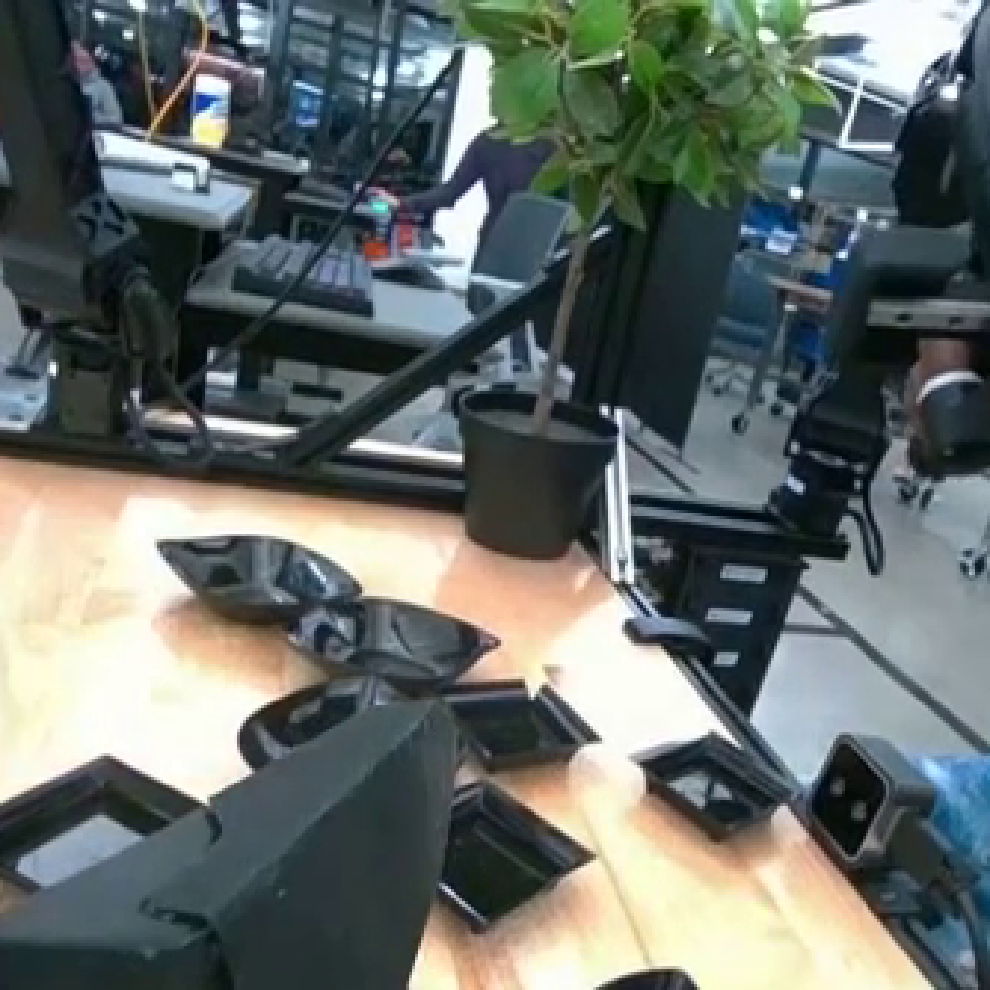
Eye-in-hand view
Distance from the fingertips to the squarish black plate at 371,635: sixteen inches.
